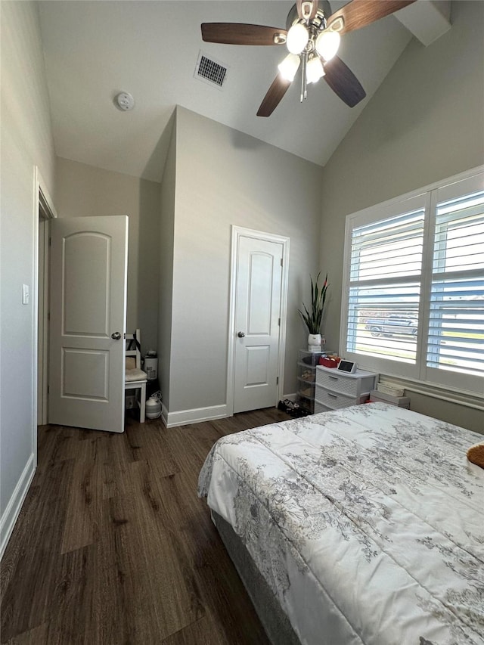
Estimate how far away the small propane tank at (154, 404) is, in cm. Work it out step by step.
Edges: (154, 393), (154, 419)
True size: about 27.7 cm
Apparent size = 419 - 393 = 26 px
Focal length: about 260 px
Distance from the camera = focal length * true size / apparent size = 260 * 27.7 / 26 = 277.0 cm
